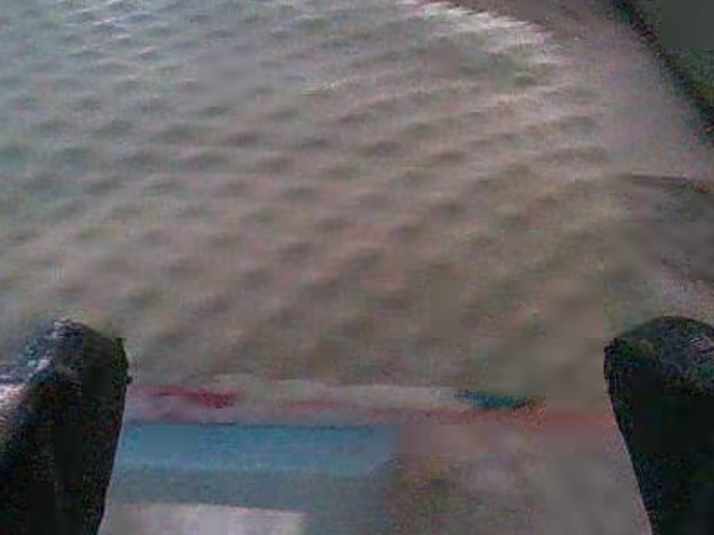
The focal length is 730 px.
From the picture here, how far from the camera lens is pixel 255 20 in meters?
0.359

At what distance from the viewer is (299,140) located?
298 millimetres

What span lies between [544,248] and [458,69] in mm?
121

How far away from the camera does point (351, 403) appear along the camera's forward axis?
0.910ft

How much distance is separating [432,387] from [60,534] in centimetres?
20.2

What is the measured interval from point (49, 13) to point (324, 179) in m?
0.182

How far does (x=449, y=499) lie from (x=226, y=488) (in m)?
0.335

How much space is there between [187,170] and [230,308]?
0.063 m

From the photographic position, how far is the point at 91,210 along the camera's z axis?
27.9cm

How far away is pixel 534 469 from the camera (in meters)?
0.664

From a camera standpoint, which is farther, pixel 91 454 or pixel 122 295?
pixel 122 295

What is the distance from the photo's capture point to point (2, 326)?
258mm

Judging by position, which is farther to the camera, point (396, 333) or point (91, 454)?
point (396, 333)

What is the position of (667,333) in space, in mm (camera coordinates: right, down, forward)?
(39, 8, 95)

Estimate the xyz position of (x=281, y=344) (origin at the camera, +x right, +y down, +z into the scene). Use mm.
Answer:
(-27, 27, 258)

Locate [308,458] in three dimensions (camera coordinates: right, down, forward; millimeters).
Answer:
(-22, 87, 331)

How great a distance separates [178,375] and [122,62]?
152 mm

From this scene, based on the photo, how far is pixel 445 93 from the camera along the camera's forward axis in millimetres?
335

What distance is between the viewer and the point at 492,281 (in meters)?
0.268

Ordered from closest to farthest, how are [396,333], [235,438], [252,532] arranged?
1. [396,333]
2. [235,438]
3. [252,532]

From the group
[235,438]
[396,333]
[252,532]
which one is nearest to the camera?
[396,333]

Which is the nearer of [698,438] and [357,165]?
[698,438]

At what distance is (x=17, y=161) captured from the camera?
29.1cm
